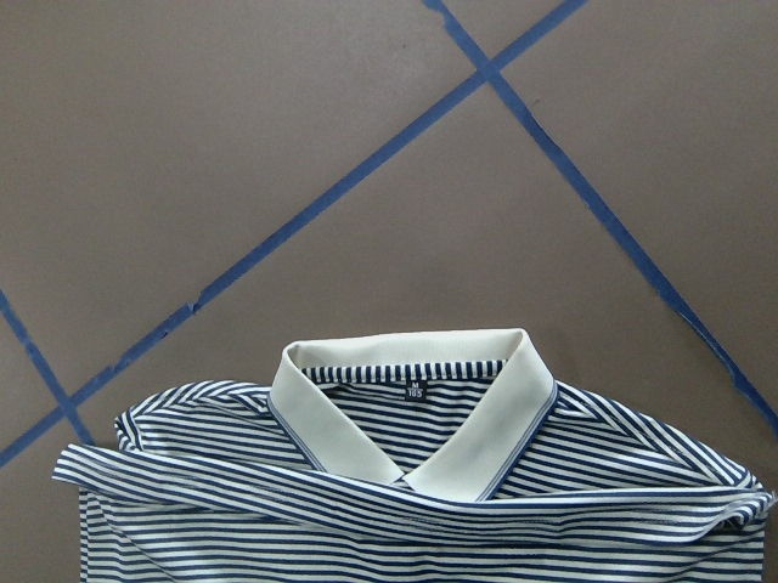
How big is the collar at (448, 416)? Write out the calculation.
True size ≈ 17.1 cm
Opposite edges: (282, 422), (545, 413)
Size in pixels = √((545 − 282)² + (422 − 413)²) = 263 px
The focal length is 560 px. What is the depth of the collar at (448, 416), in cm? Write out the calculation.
Depth = focal length × true size ÷ size in pixels = 560 × 17.1 ÷ 263 = 36.4 cm
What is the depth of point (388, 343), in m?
0.368
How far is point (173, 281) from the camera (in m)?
0.414
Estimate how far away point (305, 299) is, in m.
0.396
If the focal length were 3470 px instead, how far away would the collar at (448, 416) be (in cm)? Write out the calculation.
Depth = focal length × true size ÷ size in pixels = 3470 × 17.1 ÷ 263 = 225.6 cm
